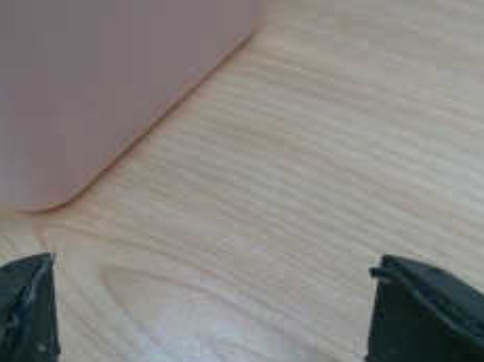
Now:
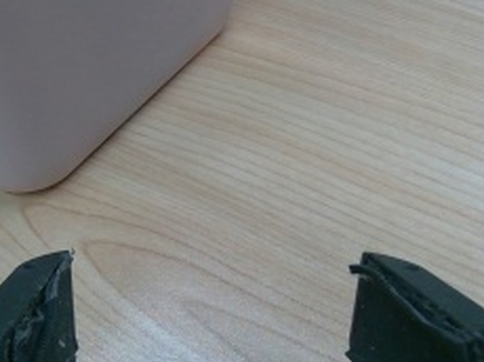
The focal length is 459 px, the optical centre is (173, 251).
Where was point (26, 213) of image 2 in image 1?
[41, 235]
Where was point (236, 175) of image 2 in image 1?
[268, 196]
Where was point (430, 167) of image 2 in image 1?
out of view
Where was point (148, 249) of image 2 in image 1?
[171, 278]
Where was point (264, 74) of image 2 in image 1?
[299, 83]
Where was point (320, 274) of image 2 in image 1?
[362, 312]
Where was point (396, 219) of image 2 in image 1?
[447, 250]
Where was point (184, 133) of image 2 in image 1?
[211, 148]
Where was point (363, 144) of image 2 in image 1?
[409, 162]
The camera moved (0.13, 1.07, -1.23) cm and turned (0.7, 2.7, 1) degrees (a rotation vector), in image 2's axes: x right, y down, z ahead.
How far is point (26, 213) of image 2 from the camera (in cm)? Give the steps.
Same point in image 1: (41, 235)
Lens distortion: small
With the camera's turn undone = (41, 235) rotated by (-0.7, -2.7, -1) degrees = (17, 243)
Disparity in y = 243 − 213 = 30 px
Pixels from centre = 243 − 251 = -8 px
Depth = (focal length × move down − pixels from centre × move ahead) / disparity = (459 × 1.07 − (-8) × (-1.23)) / 30 = (491.13 − 9.84) / 30 = 481.29 / 30 = 16.0 cm
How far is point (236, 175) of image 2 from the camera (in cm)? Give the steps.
Same point in image 1: (268, 196)
Lens distortion: small
With the camera's turn undone = (268, 196) rotated by (-0.7, -2.7, -1) degrees = (245, 201)
Disparity in y = 201 − 175 = 26 px
Pixels from centre = 201 − 251 = -50 px
Depth = (focal length × move down − pixels from centre × move ahead) / disparity = (459 × 1.07 − (-50) × (-1.23)) / 26 = (491.13 − 61.5) / 26 = 429.63 / 26 = 16.5 cm
